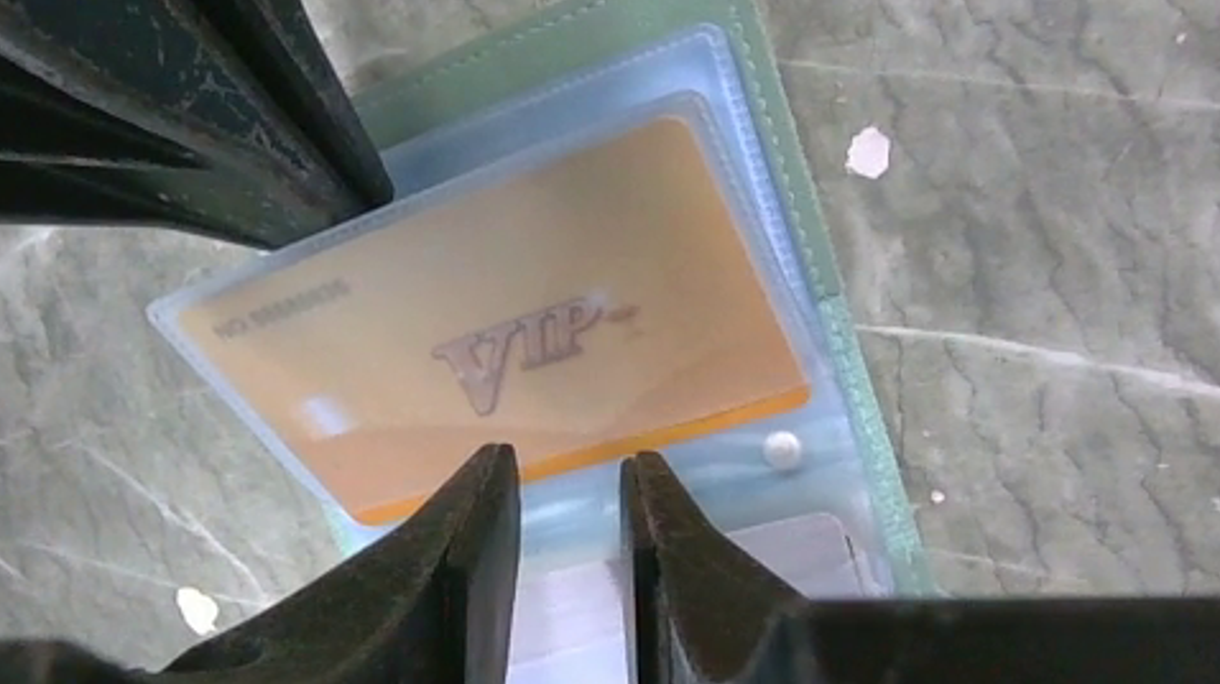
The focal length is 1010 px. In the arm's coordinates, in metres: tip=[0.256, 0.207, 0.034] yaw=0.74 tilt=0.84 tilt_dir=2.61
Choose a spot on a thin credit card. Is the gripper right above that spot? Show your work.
Thin credit card: at (572, 312)
Spot straight below the gripper: (610, 443)
Gap right in the picture ≈ -0.003 m
Gap up in the picture ≈ 0.022 m
Picture right, in the arm's axes = (cos(yaw), sin(yaw)) = (cos(0.74), sin(0.74)) = (0.738, 0.674)
Picture up, in the arm's axes = (-sin(yaw), cos(yaw)) = (-0.674, 0.738)
Move = gap right * picture right + gap up * picture up = -0.003 * (0.738, 0.674) + 0.022 * (-0.674, 0.738) = (-0.017, 0.014) m
Goal = tip + move = (0.256, 0.207) + (-0.017, 0.014) = (0.239, 0.221) m
Length of the move = sqrt((-0.017)^2 + 0.014^2) = 0.022 m
Lined up (within 0.02 m)? 0.022 >= 0.02, so no
